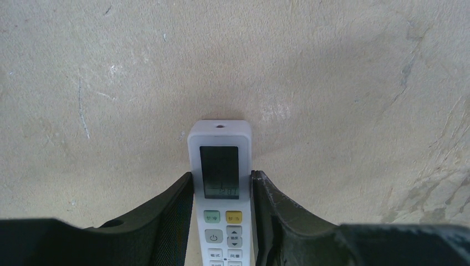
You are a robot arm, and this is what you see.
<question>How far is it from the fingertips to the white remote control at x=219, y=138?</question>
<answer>3.0 cm</answer>
